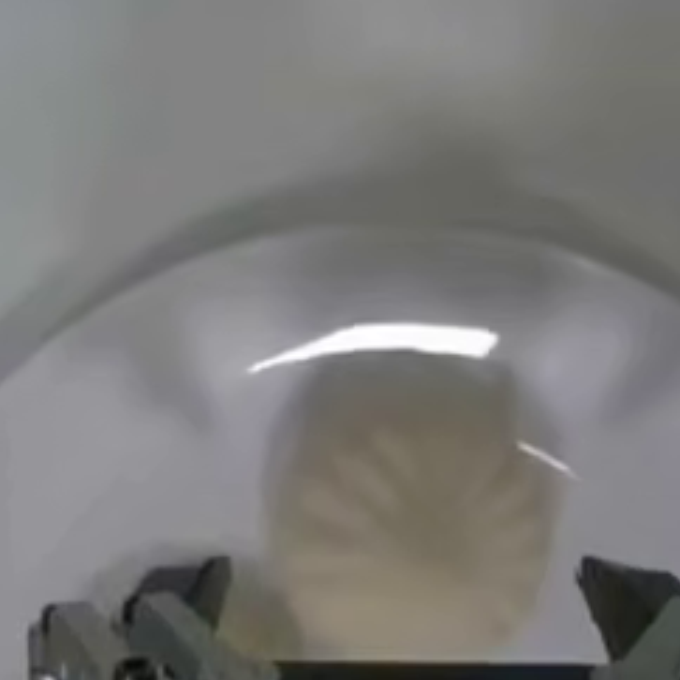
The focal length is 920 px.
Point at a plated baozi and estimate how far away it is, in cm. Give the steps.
Location: (406, 521)
Endpoints: (265, 505), (557, 505)
Size in the image = 557 - 265 = 292 px
True size ~ 8.9 cm
Depth = focal length * true size / size in the image = 920 * 8.9 / 292 = 28.0 cm
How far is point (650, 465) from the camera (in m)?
0.282
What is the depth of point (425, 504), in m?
0.278
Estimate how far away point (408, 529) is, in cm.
27.8
